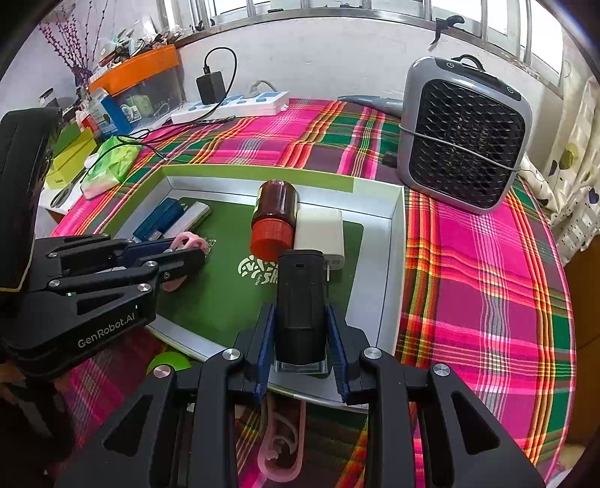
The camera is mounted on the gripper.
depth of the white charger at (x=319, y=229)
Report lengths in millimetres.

Around 151mm.

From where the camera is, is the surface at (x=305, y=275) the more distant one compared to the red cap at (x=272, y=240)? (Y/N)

N.

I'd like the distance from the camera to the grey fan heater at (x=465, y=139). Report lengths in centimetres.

Around 13cm.

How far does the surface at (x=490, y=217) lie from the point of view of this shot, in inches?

Around 7in.

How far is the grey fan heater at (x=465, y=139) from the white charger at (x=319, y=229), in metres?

Around 0.14m.

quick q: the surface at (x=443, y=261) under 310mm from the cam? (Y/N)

Y.

